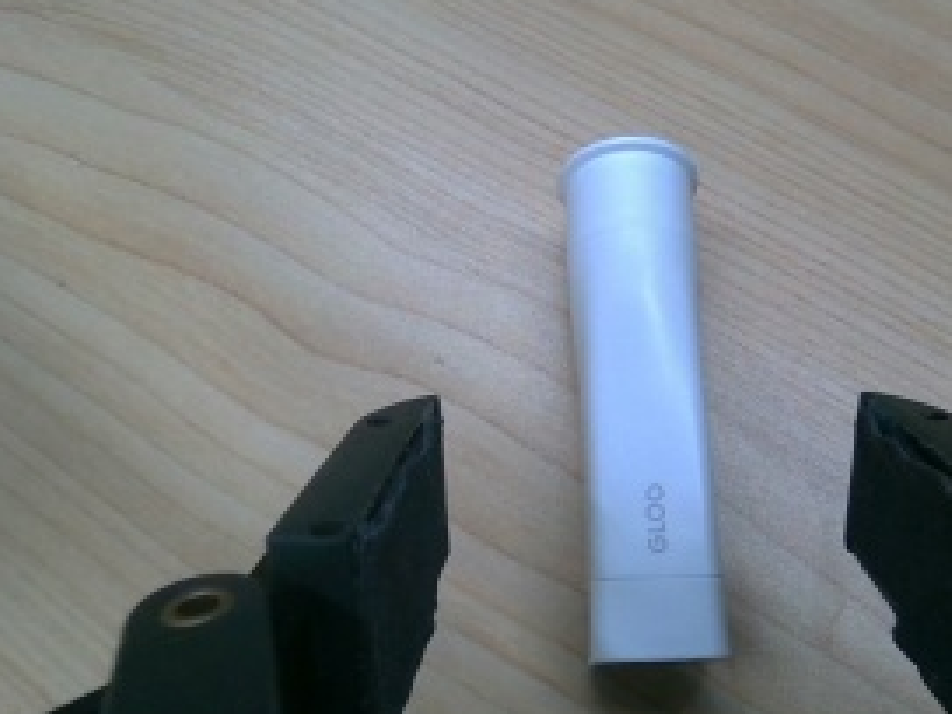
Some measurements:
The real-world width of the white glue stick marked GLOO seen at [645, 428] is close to 1.9 cm.
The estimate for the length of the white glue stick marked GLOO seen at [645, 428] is 8.9 cm.
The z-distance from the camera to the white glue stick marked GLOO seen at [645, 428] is 12.1 cm.
